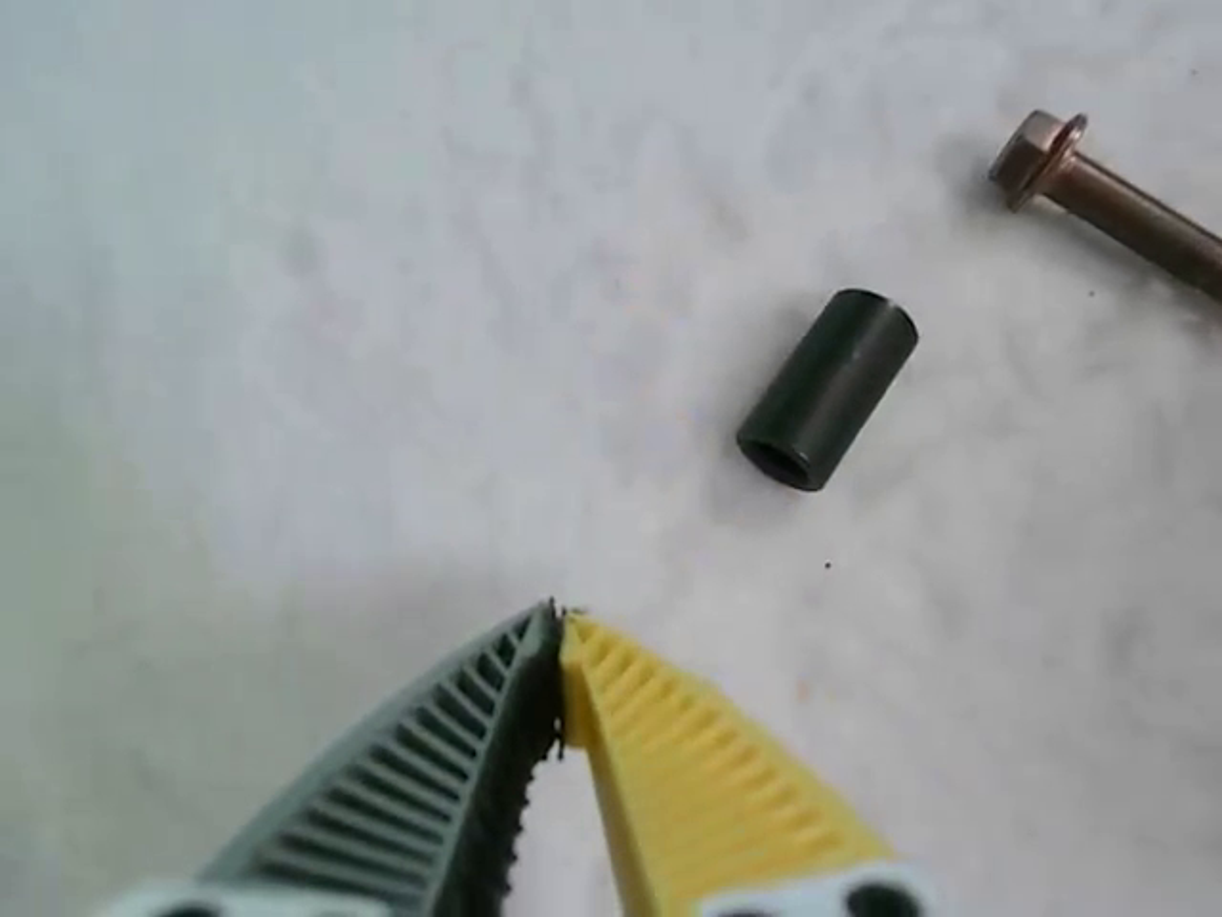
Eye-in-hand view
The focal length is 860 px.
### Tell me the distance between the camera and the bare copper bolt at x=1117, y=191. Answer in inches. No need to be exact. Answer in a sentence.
The bare copper bolt at x=1117, y=191 appears at a camera distance of 7 inches.

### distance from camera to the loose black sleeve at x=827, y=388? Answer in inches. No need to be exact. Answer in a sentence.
From the lens, the loose black sleeve at x=827, y=388 is about 6 inches away.

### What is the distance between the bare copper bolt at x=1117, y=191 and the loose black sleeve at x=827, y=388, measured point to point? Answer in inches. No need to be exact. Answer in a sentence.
As the crow flies, the bare copper bolt at x=1117, y=191 to the loose black sleeve at x=827, y=388 is 3 inches.

